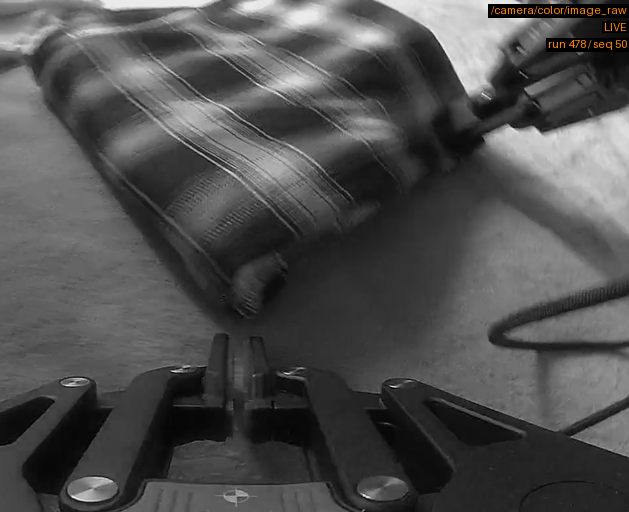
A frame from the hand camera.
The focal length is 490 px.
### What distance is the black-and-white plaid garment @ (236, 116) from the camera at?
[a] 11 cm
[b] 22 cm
b

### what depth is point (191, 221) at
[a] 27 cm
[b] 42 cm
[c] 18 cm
c

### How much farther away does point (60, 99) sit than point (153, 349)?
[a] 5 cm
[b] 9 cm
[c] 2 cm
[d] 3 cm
b

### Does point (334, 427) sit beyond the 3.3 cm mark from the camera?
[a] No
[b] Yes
b

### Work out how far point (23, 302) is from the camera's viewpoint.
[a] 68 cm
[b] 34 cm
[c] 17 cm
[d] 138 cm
c

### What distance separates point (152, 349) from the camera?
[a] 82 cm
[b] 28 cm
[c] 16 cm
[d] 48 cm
c

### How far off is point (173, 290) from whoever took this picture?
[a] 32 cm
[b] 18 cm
b

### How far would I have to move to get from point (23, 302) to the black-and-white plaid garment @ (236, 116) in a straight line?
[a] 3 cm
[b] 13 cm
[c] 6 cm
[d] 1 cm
b

